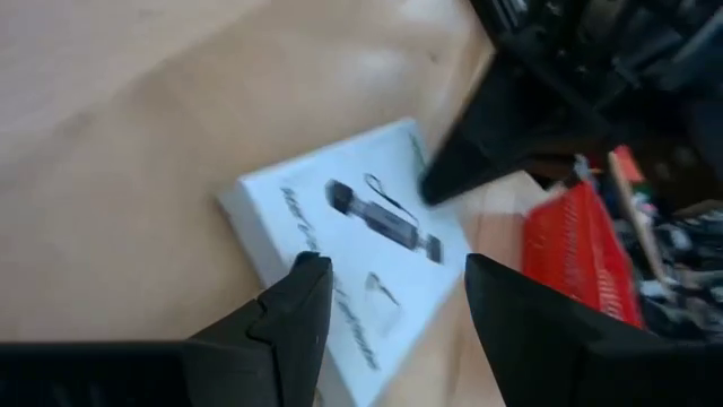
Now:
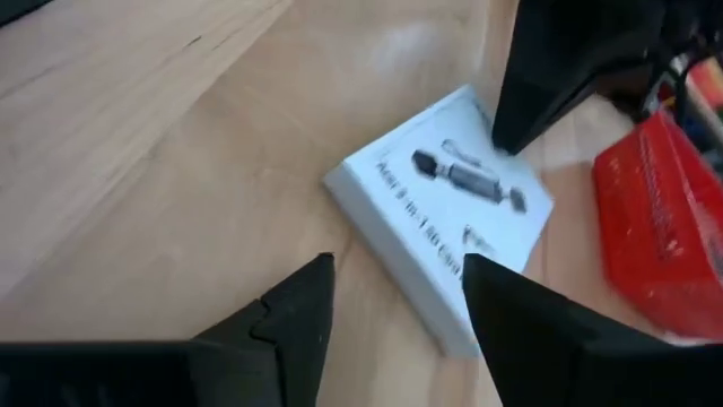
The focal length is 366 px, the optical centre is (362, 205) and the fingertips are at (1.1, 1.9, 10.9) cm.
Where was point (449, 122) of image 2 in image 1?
[376, 155]
